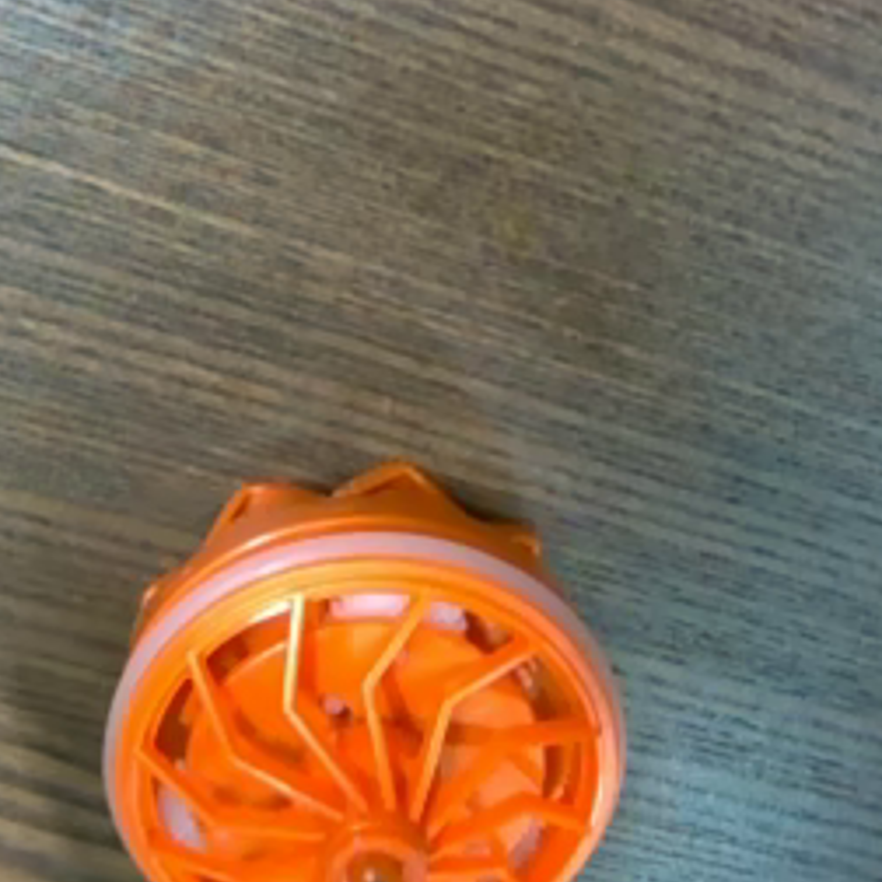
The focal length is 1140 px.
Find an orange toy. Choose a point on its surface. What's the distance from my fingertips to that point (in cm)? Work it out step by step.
Where the fingertips would meet: at (346, 853), depth ≈ 9.5 cm
Orange toy: at (365, 740), depth ≈ 10.7 cm
Forward = object depth − fingertip depth = 10.7 − 9.5 = 1.2 cm
Right of the fingertips ≈ 0.2 cm
Down from the fingertips ≈ -0.7 cm
Straight-line distance = √(forward² + right² + down²) = √(1.2² + 0.2² + (-0.7)²) = 1.4 cm
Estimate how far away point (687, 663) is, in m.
0.137
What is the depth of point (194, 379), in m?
0.121
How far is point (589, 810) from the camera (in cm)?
11.4
